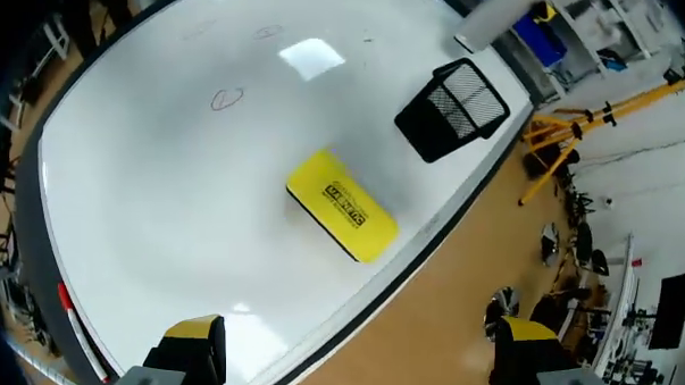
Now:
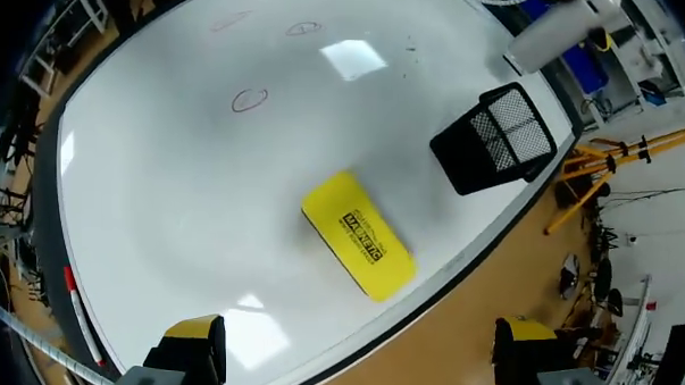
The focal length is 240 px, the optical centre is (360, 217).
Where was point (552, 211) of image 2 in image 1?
[524, 183]
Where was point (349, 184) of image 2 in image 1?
[326, 160]
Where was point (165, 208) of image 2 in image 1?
[155, 208]
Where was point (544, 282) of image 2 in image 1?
[526, 251]
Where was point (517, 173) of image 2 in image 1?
[476, 135]
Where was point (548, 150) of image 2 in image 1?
[502, 113]
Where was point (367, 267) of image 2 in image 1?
[352, 231]
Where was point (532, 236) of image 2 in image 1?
[507, 208]
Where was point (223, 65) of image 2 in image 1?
[197, 70]
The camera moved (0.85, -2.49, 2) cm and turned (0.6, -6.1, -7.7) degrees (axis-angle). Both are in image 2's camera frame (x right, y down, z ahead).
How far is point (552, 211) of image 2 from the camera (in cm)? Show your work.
Same point in image 1: (524, 183)
Lens distortion: too large to triangulate
Depth by eye ≈ 133.1 cm
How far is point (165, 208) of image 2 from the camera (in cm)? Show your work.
Same point in image 1: (155, 208)
Lens distortion: too large to triangulate
Depth by eye ≈ 18.2 cm
